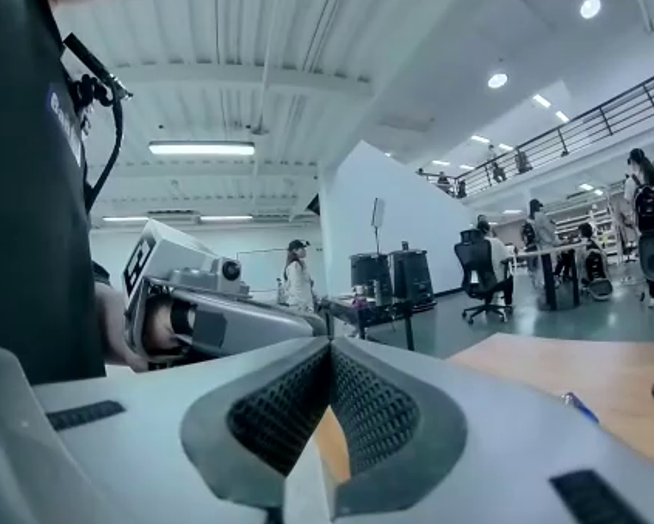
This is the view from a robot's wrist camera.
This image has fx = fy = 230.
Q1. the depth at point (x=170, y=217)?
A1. The depth is 4.26m.

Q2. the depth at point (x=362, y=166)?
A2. The depth is 3.60m.

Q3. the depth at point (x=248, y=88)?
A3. The depth is 1.64m.

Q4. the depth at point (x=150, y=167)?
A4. The depth is 2.95m.

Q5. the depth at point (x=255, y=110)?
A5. The depth is 2.14m.

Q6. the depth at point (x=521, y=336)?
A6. The depth is 0.87m.

